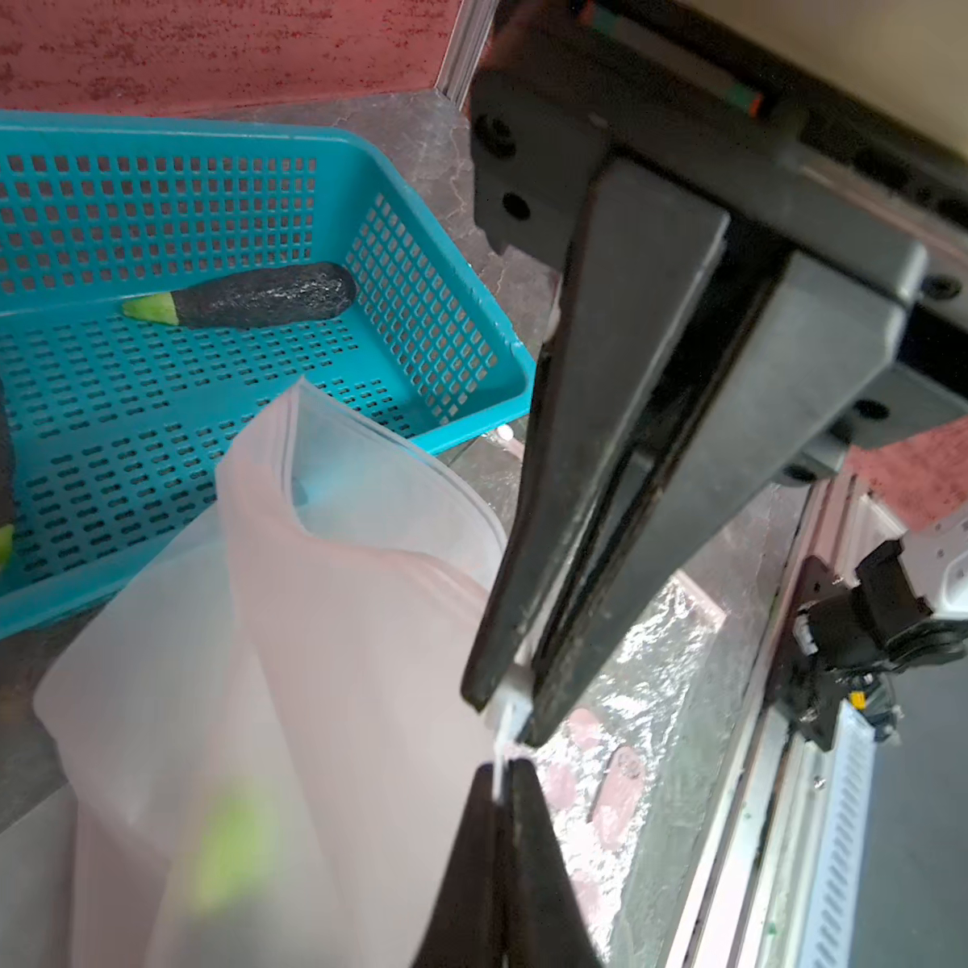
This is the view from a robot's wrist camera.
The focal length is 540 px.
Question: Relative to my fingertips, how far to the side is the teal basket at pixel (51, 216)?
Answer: Left by 10.8 inches.

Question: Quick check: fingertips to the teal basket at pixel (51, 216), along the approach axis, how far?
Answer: 11.7 inches.

